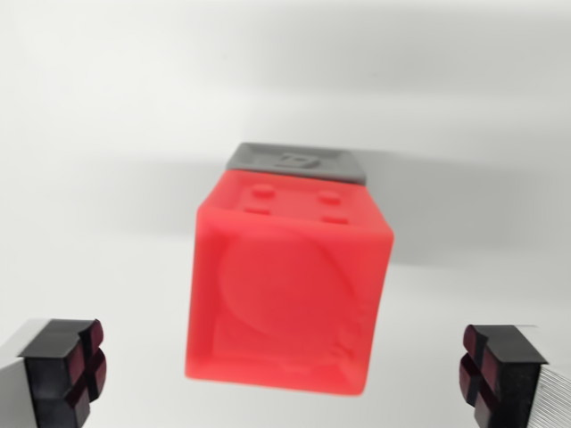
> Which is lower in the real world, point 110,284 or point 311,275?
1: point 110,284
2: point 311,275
1
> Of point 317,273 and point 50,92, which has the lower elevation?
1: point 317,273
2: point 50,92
2
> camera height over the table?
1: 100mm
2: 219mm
2
